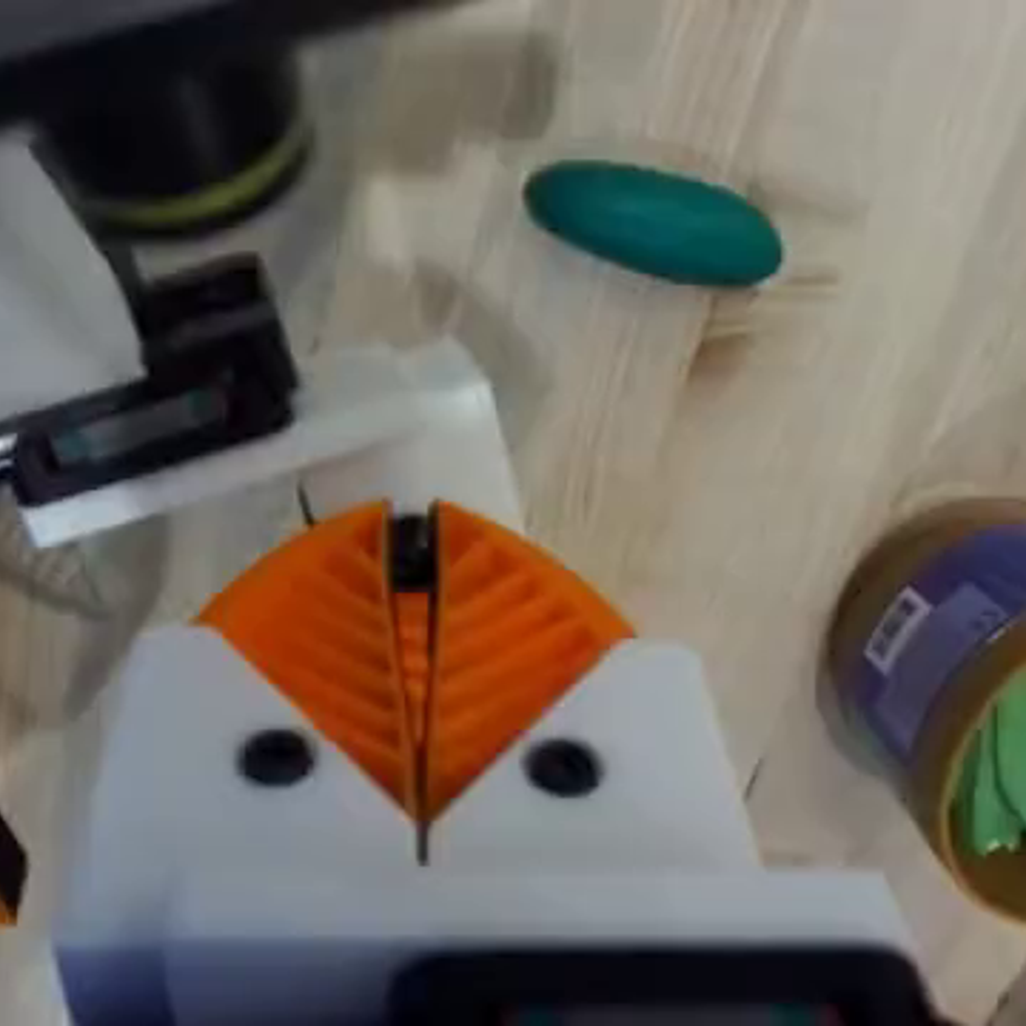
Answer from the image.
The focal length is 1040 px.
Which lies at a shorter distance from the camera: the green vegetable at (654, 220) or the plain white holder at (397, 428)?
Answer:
plain white holder
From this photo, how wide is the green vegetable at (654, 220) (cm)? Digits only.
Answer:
3.2
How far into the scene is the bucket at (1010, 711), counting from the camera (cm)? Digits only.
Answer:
35.9
